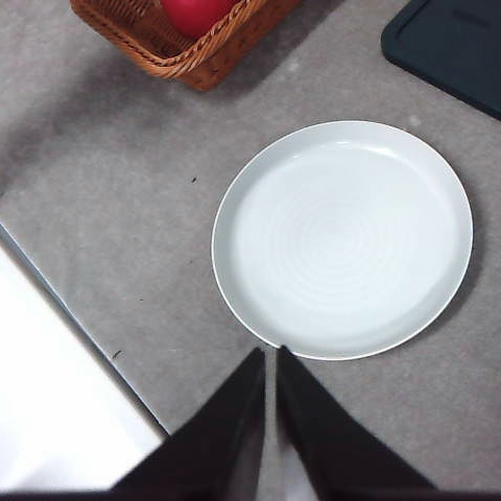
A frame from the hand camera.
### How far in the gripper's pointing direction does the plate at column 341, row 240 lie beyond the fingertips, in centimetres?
I'd say 22.4 centimetres.

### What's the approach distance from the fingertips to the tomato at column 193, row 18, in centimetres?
Approximately 37.2 centimetres.

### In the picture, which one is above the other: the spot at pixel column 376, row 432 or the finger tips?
The finger tips appear above the spot at pixel column 376, row 432 in the picture.

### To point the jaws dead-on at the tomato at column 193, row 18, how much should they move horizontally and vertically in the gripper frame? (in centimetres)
Go 6.8 centimetres left and 11.2 centimetres up.

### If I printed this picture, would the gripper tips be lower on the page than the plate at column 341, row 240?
Yes.

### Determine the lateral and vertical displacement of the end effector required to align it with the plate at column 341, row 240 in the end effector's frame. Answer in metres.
Move 0.054 metres right and 0.048 metres down.

